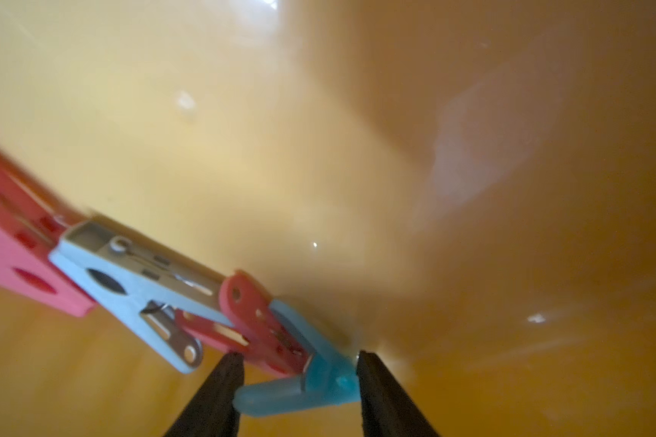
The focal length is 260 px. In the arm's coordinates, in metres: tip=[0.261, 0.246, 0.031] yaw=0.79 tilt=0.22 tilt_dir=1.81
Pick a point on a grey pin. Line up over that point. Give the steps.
Grey pin: at (127, 285)
Going straight down, the gripper lands at: (299, 360)
Offset right in the image ≈ -0.055 m
Offset up in the image ≈ 0.036 m
Image right, in the arm's axes = (cos(yaw), sin(yaw)) = (cos(0.79), sin(0.79)) = (0.704, 0.710)
Image up, in the arm's axes = (-sin(yaw), cos(yaw)) = (-0.710, 0.704)
Move = offset right · image right + offset up · image up = -0.055 · (0.704, 0.710) + 0.036 · (-0.710, 0.704) = (-0.064, -0.014) m
Goal = tip + move = (0.261, 0.246) + (-0.064, -0.014) = (0.197, 0.232) m
Distance to move = √((-0.064)² + (-0.014)²) = 0.066 m
Lined up before moving (within 0.02 m)? 0.066 ≥ 0.02, so no
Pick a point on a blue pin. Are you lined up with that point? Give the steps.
Blue pin: at (324, 380)
Going straight down, the gripper lands at: (299, 360)
Offset right in the image ≈ 0.008 m
Offset up in the image ≈ -0.001 m
Image right, in the arm's axes = (cos(yaw), sin(yaw)) = (cos(0.79), sin(0.79)) = (0.704, 0.710)
Image up, in the arm's axes = (-sin(yaw), cos(yaw)) = (-0.710, 0.704)
Move = offset right · image right + offset up · image up = 0.008 · (0.704, 0.710) + (-0.001) · (-0.710, 0.704) = (0.006, 0.005) m
Goal = tip + move = (0.261, 0.246) + (0.006, 0.005) = (0.267, 0.251) m
Distance to move = √(0.006² + 0.005²) = 0.008 m
Lined up (within 0.02 m)? 0.008 < 0.02, so yes
